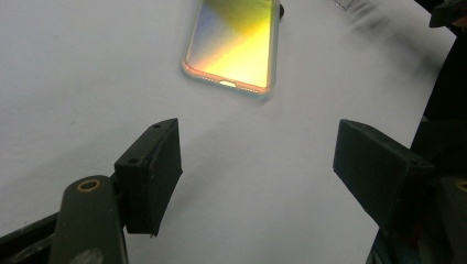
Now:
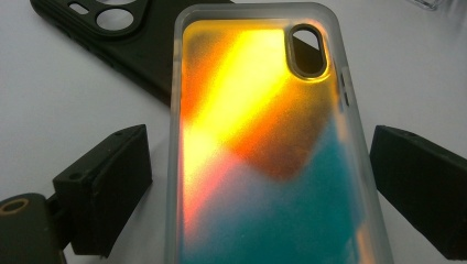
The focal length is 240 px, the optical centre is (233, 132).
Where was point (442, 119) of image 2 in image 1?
[326, 49]
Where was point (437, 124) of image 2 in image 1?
[323, 49]
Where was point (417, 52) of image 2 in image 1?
[327, 22]
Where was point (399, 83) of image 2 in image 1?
[311, 29]
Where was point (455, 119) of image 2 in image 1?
[333, 51]
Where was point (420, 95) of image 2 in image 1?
[320, 37]
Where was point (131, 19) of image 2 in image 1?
out of view
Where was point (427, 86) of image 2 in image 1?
[325, 35]
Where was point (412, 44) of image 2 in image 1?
[326, 18]
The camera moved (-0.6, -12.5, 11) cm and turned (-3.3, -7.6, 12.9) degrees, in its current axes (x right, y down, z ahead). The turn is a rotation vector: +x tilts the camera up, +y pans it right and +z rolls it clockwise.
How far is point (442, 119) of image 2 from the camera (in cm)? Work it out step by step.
In image 1: (326, 49)
Lens distortion: small
Corrected for the turn = (326, 49) rotated by (3.3, 7.6, -12.9) degrees = (343, 4)
Disparity in y = 4 - 119 = -115 px
Pixels from centre = 4 - 132 = -128 px
Depth = (focal length * move down - pixels from centre * move ahead) / disparity = (240 * (-12.5) - (-128) * 11) / (-115) = (-3000 - (-1408)) / (-115) = -1592 / (-115) = 13.8 cm
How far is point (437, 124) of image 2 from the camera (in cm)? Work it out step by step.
In image 1: (323, 49)
Lens distortion: small
Corrected for the turn = (323, 49) rotated by (3.3, 7.6, -12.9) degrees = (339, 5)
Disparity in y = 5 - 124 = -119 px
Pixels from centre = 5 - 132 = -127 px
Depth = (focal length * move down - pixels from centre * move ahead) / disparity = (240 * (-12.5) - (-127) * 11) / (-119) = (-3000 - (-1397)) / (-119) = -1603 / (-119) = 13.5 cm
